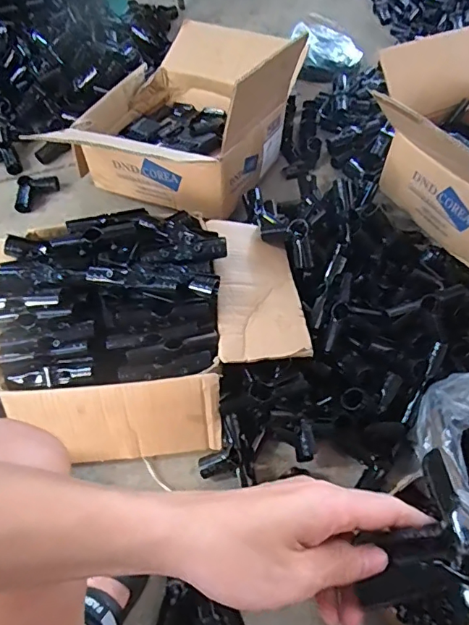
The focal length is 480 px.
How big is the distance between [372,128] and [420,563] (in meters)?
1.00

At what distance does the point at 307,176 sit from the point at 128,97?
420 mm

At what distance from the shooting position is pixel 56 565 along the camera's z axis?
0.24 meters

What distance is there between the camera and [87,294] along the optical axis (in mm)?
688

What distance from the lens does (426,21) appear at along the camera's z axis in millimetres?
1324

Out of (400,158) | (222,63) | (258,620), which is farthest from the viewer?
(222,63)

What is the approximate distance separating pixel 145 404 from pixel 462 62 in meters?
0.87

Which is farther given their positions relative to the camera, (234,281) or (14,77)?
(14,77)

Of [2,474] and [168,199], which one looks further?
[168,199]

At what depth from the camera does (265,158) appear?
0.97 m

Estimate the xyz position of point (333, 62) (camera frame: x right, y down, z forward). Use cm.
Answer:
(24.5, -62.1, 118.9)

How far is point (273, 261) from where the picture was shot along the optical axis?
0.79 metres

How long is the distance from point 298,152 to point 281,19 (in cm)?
58.0

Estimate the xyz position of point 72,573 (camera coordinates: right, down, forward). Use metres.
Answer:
(-0.084, 0.136, 0.249)

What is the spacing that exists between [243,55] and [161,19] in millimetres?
340

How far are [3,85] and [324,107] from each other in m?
0.76

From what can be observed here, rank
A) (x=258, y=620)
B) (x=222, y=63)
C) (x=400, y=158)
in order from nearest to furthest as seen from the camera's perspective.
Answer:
(x=258, y=620), (x=400, y=158), (x=222, y=63)

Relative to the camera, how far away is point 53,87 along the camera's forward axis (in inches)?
42.33

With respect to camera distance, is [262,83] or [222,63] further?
[222,63]

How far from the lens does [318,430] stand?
700 mm

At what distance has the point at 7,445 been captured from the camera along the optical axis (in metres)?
0.35

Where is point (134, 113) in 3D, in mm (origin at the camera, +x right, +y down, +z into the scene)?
(-220, -435, 1050)

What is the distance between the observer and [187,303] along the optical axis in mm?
683
